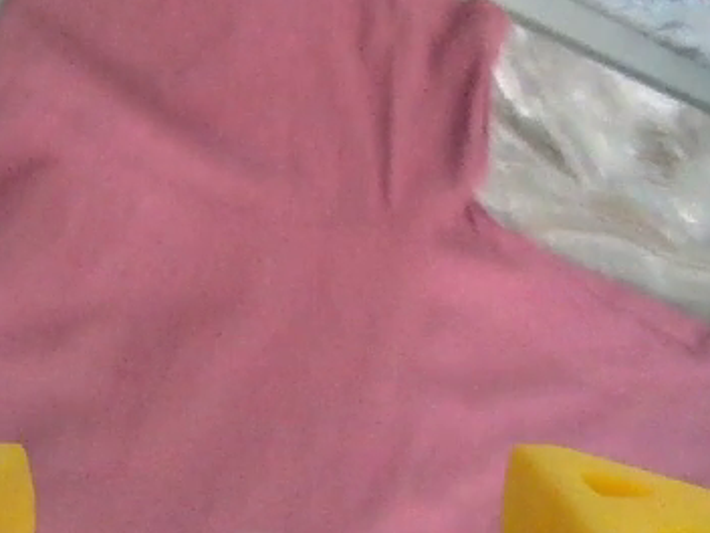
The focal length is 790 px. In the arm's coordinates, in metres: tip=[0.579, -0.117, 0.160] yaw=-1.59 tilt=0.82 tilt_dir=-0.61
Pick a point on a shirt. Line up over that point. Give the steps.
Shirt: pixel (206, 210)
Going straight down, the gripper lands at: (5, 416)
Offset right in the picture ~ 0.057 m
Offset up in the picture ~ 0.060 m
Picture right, in the arm's axes = (cos(yaw), sin(yaw)) = (cos(-1.59), sin(-1.59)) = (-0.019, -1.000)
Picture up, in the arm's axes = (-sin(yaw), cos(yaw)) = (1.000, -0.019)
Move = offset right * picture right + offset up * picture up = 0.057 * (-0.019, -1.000) + 0.060 * (1.000, -0.019) = (0.059, -0.058) m
New position = tip + move = (0.579, -0.117) + (0.059, -0.058) = (0.638, -0.175) m
Distance to move = sqrt(0.059**2 + (-0.058)**2) = 0.083 m
Lined up already (within 0.02 m)? 0.083 >= 0.02, so no
